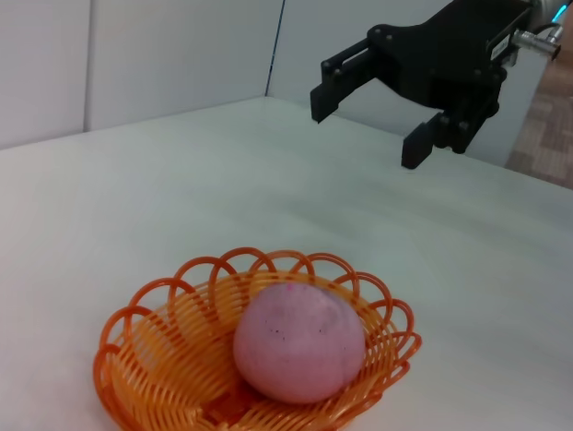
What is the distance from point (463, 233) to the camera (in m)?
0.519

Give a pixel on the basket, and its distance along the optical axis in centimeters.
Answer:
(146, 364), 24.9 centimeters

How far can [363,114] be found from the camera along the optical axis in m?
0.820

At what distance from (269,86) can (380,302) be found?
600 millimetres

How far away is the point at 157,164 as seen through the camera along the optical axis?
519mm

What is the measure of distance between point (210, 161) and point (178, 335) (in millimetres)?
307

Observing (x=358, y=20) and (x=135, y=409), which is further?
(x=358, y=20)

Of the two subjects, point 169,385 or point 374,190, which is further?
point 374,190

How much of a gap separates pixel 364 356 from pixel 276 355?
5.3cm

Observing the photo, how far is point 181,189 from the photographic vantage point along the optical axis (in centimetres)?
48.0

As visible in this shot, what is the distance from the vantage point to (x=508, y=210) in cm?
60.5

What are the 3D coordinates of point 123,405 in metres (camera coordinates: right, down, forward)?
(-0.062, 0.072, 0.214)

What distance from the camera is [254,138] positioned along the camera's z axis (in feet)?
2.145

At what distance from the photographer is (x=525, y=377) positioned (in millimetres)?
336

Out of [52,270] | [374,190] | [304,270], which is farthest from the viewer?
[374,190]

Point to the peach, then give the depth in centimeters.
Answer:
(298,342), 24.6 centimeters

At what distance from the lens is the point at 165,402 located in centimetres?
24.2

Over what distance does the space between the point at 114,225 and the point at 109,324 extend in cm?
17.5

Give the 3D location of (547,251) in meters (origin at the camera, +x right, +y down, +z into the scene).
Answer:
(0.240, 0.033, 0.523)
